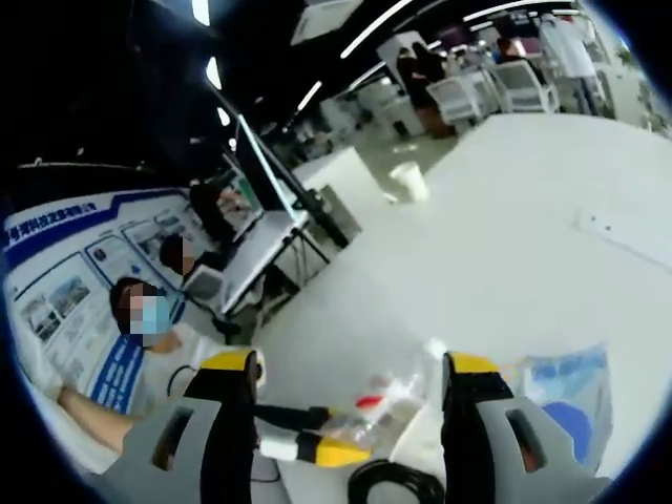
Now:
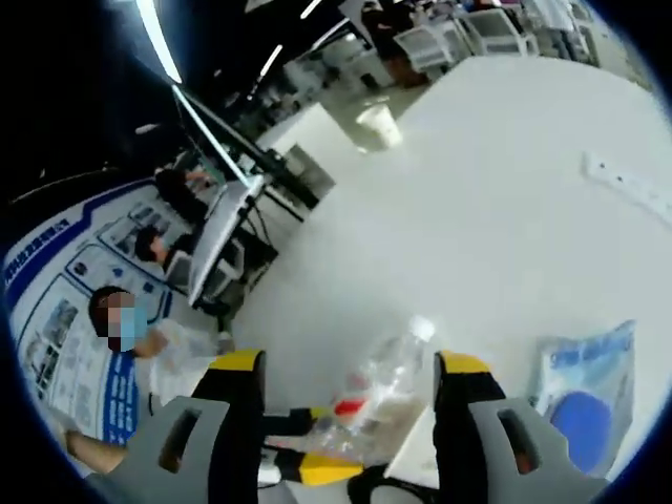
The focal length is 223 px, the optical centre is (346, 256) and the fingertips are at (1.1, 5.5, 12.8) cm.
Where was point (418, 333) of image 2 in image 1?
[431, 350]
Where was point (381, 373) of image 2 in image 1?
[400, 376]
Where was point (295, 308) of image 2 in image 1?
[319, 331]
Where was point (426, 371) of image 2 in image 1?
[435, 379]
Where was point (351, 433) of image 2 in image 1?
[367, 424]
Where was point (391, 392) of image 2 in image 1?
[407, 393]
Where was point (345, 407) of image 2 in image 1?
[367, 401]
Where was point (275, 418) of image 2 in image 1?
[295, 411]
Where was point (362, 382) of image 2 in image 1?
[384, 382]
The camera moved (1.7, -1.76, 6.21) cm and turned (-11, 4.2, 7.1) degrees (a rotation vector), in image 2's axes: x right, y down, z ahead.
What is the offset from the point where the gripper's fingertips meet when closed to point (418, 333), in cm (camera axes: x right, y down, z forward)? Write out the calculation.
Match in image 1: (431, 350)
Lens distortion: too large to triangulate
Estimated depth ~ 20.4 cm
Right of the camera ~ 7.1 cm
Down from the camera ~ 7.7 cm
Offset = (right, down, depth) - fingertips = (7.1, 7.7, 20.4) - (1.1, 5.5, 12.8) = (6.0, 2.2, 7.6) cm
Between the fingers? no
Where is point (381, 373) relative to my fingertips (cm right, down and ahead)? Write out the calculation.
Match in image 1: (400, 376)
Lens distortion: too large to triangulate
Estimated depth ~ 16.4 cm
Right of the camera ~ 2.9 cm
Down from the camera ~ 9.6 cm
Offset = (right, down, depth) - fingertips = (2.9, 9.6, 16.4) - (1.1, 5.5, 12.8) = (1.8, 4.1, 3.6) cm
Between the fingers? no
